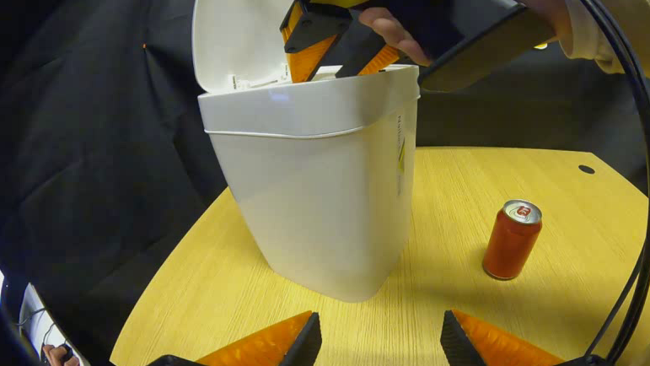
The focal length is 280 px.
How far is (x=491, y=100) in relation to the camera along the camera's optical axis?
0.533m

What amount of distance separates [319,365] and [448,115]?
24.70 inches

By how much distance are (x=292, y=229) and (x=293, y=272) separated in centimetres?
9.6

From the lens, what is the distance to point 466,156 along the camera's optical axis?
0.606 m

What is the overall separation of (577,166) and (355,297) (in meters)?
0.704

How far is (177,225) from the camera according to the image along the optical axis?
78.2cm

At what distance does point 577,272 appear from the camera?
24.4 cm

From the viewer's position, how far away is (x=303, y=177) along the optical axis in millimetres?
225

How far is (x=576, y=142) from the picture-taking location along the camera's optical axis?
1.744 ft

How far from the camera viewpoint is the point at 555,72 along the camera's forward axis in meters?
0.433

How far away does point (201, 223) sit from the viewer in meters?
0.527

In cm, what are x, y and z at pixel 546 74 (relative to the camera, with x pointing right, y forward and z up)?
(51.3, 44.6, 33.1)

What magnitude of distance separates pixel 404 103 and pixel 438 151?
0.453 metres

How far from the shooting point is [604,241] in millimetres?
271

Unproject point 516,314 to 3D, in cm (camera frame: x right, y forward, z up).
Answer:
(22.5, 22.9, -18.3)

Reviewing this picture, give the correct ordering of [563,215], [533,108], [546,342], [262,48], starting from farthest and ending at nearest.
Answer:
[533,108], [563,215], [262,48], [546,342]

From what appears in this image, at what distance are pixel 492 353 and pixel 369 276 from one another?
0.713 feet

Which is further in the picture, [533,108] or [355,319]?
[533,108]

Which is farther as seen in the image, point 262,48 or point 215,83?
point 262,48

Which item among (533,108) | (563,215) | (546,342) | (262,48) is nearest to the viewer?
(546,342)

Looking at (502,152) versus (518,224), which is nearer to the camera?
(518,224)

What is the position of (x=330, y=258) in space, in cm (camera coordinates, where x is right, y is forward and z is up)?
(0.3, 27.2, -8.9)

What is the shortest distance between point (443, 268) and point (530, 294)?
5.26 inches
